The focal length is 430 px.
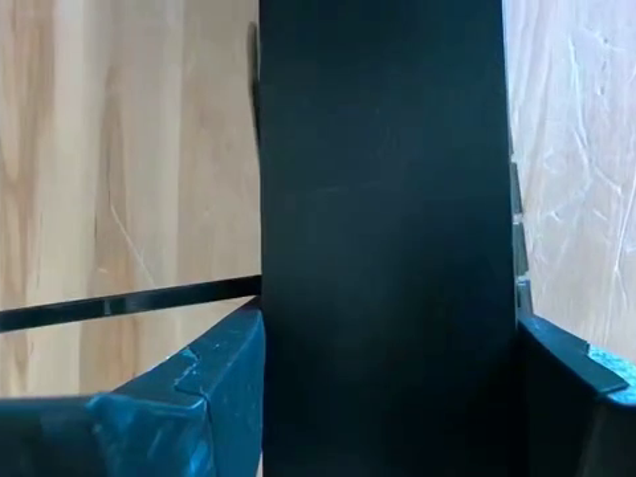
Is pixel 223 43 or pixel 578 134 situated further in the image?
pixel 223 43

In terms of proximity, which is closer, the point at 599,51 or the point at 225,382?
the point at 225,382

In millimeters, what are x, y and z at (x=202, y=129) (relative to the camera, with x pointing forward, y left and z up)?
(166, 44, 42)

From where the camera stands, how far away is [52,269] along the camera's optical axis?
0.623 ft

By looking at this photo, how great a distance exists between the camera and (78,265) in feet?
0.610

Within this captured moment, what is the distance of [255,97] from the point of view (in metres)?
0.159

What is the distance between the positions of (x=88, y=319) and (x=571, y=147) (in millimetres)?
196

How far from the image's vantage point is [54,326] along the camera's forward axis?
192 mm

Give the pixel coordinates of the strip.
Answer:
(386, 199)

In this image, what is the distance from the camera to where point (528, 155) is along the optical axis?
5.27 inches

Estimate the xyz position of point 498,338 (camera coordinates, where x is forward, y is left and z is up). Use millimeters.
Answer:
(82, -35, -19)

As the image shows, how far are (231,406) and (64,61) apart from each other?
17.6cm

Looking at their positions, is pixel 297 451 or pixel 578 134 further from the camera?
pixel 578 134

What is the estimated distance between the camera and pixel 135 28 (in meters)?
0.171

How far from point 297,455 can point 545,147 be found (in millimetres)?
115

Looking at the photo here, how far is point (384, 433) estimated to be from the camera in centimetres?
8.2

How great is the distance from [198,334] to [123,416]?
13.7 centimetres

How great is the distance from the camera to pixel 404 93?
0.283ft
